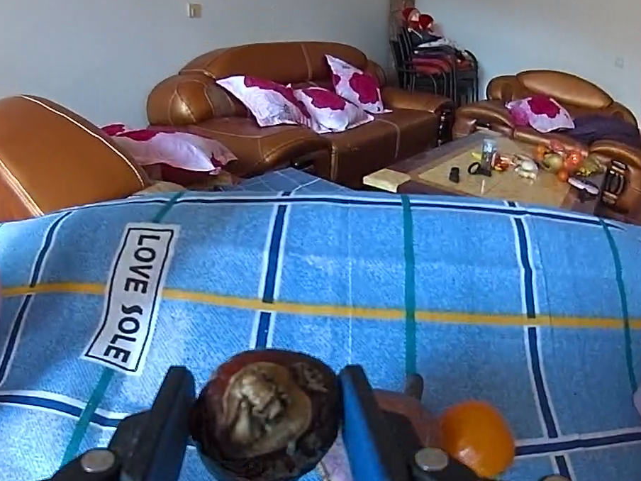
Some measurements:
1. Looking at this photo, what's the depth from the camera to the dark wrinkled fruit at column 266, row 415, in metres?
0.100
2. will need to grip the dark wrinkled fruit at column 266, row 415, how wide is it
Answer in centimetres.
3.5
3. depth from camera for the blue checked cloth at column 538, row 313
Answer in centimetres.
21.8
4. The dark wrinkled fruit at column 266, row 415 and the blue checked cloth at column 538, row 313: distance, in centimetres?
20.1
